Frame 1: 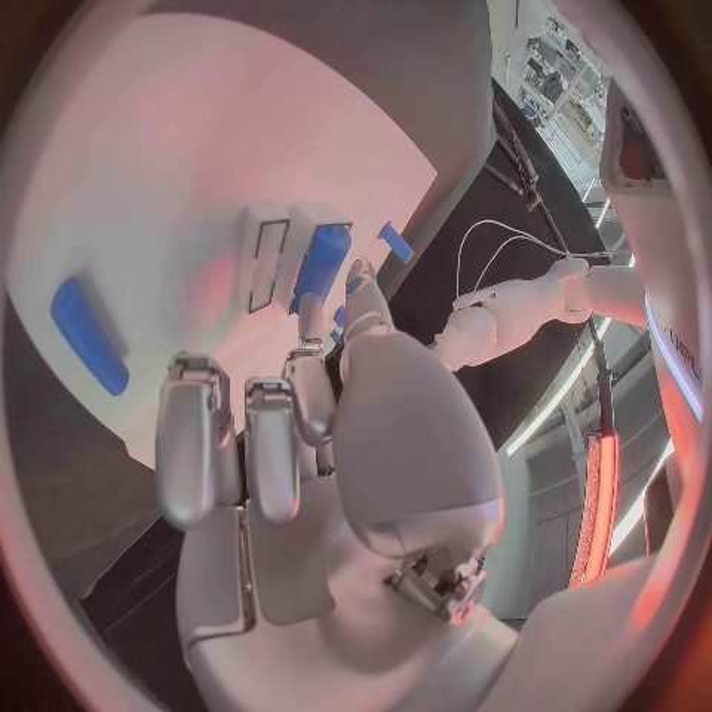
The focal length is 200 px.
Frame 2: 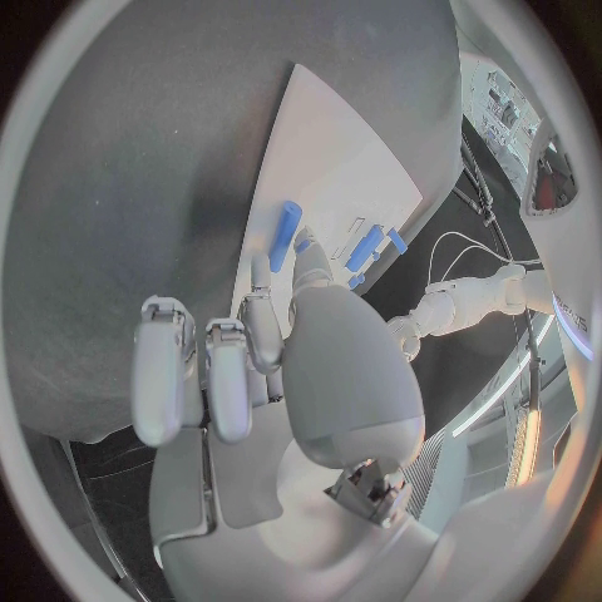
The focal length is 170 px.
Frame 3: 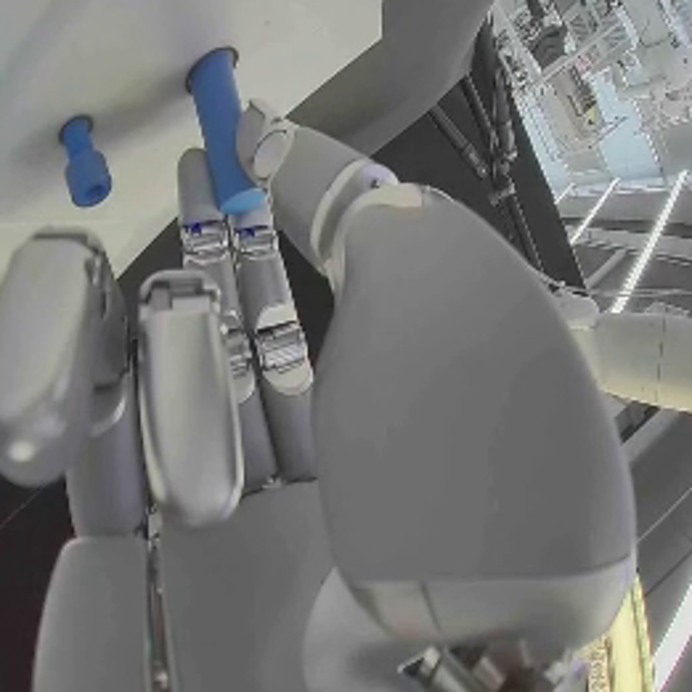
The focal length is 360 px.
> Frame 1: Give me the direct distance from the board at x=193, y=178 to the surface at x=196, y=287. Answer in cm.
4.7
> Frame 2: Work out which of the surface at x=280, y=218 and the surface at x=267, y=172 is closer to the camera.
surface at x=267, y=172
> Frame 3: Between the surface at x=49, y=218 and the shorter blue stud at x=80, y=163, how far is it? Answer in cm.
5.4
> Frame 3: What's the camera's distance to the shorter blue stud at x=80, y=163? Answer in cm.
7.9
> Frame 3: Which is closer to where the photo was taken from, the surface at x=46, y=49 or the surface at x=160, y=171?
surface at x=46, y=49
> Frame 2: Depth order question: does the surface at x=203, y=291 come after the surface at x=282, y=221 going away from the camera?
Yes
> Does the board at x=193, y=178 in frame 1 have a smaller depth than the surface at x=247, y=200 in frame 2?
Yes
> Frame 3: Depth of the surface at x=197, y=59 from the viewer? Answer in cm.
10.0
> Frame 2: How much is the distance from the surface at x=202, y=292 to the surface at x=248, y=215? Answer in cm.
6.8
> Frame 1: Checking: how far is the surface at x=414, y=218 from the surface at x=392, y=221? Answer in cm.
10.4
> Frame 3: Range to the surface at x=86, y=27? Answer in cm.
5.7
